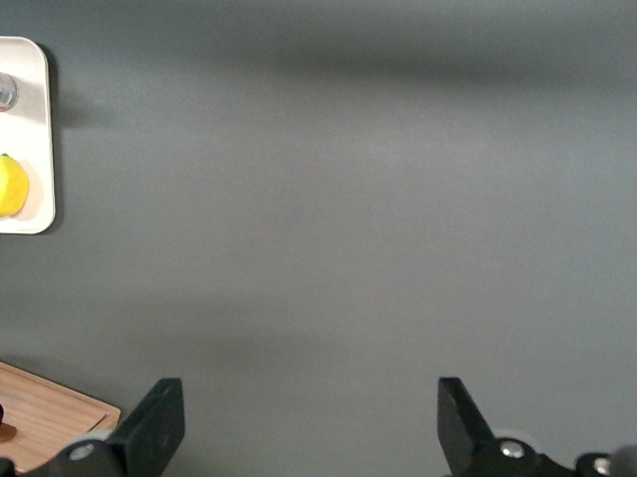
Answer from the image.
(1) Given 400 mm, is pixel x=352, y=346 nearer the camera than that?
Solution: nope
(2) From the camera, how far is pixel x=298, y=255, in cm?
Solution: 61.5 cm
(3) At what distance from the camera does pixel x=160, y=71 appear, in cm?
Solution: 57.9 cm
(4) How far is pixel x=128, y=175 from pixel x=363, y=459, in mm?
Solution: 523 mm
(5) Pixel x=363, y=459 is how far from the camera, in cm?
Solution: 66.2 cm
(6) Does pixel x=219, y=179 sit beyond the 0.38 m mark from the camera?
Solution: yep
